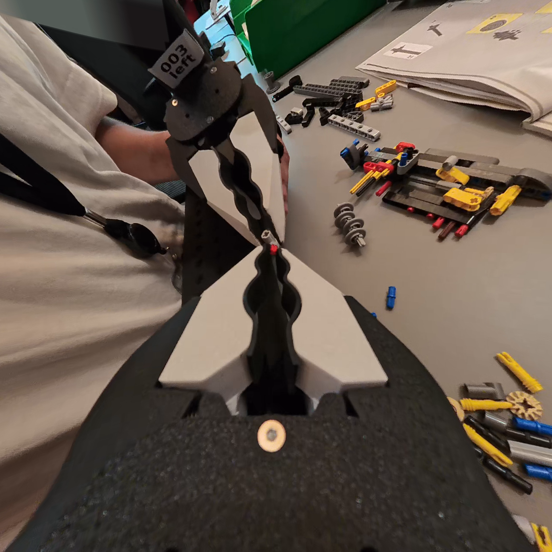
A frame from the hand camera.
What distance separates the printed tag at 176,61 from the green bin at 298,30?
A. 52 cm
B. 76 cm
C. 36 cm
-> C
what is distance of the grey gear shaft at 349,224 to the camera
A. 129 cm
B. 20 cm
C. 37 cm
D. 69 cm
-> B
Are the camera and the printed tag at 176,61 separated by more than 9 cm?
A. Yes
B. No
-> A
